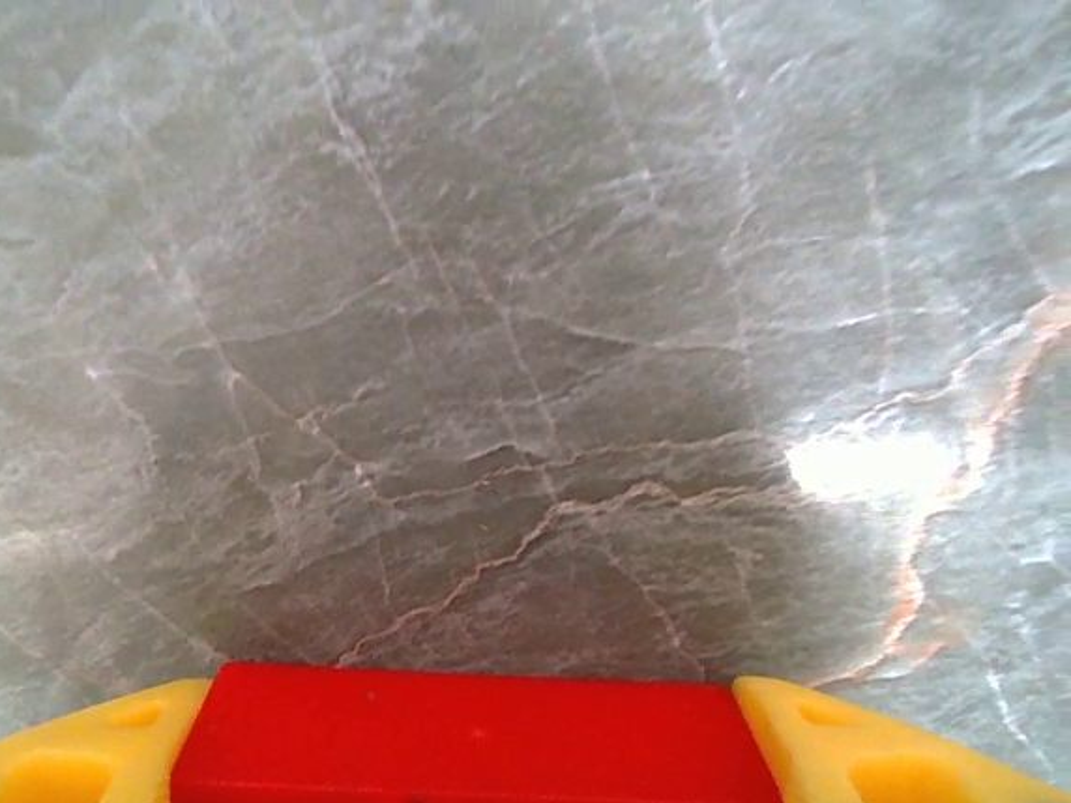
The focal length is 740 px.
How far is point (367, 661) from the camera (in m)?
0.092
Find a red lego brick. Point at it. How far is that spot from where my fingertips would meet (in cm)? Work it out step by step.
Where the fingertips would meet: pixel (472, 723), depth ≈ 9.4 cm
Red lego brick: pixel (328, 785), depth ≈ 7.3 cm
Ahead = object depth − fingertip depth = 7.3 − 9.4 = -2.1 cm
Right of the fingertips ≈ -1.5 cm
Down from the fingertips ≈ -0.1 cm
Straight-line distance = √(ahead² + right² + down²) = √((-2.1)² + (-1.5)² + (-0.1)²) = 2.6 cm
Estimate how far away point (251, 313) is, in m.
0.075
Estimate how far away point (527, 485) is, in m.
0.082
